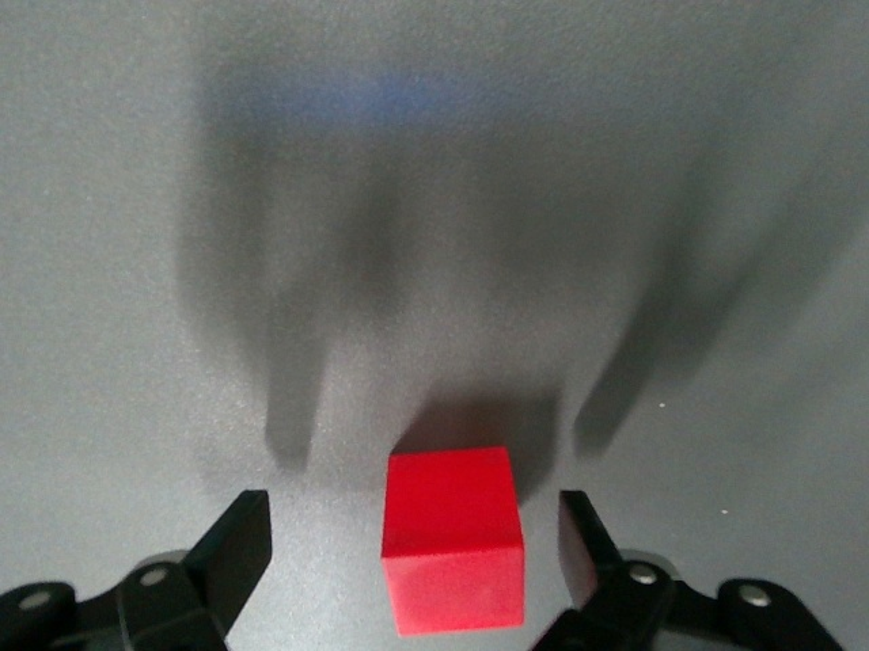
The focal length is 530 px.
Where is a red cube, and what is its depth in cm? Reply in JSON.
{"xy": [454, 548], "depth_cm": 12.2}
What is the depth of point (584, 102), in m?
0.10
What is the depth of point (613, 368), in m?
0.14
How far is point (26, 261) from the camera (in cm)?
12.0
